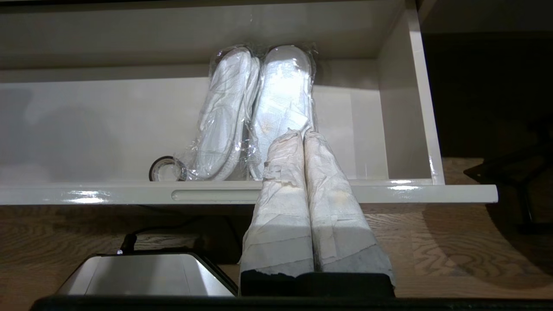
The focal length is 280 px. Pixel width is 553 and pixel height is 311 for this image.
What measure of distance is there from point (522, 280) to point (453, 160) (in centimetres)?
39.8

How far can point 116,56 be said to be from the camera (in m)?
0.549

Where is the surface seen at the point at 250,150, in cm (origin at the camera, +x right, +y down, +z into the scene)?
(-4.6, -1.0, 43.8)

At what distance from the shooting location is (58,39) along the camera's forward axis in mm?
493

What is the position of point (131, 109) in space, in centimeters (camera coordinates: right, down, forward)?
(-29.7, -9.5, 55.4)

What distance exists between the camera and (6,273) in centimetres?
86.9

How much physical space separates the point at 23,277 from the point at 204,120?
2.980 feet

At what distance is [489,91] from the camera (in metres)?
0.983

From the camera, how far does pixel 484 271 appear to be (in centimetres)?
83.8

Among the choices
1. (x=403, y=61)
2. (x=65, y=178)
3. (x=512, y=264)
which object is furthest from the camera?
(x=512, y=264)

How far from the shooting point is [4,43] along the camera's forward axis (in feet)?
1.650

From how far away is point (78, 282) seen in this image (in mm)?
609

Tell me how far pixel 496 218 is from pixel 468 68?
0.534 m

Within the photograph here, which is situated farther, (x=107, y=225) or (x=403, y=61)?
(x=107, y=225)

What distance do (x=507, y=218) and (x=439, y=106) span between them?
41.9cm

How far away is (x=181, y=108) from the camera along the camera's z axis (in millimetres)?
550

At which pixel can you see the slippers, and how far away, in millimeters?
[259,108], 483 millimeters

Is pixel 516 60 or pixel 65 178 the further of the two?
pixel 516 60
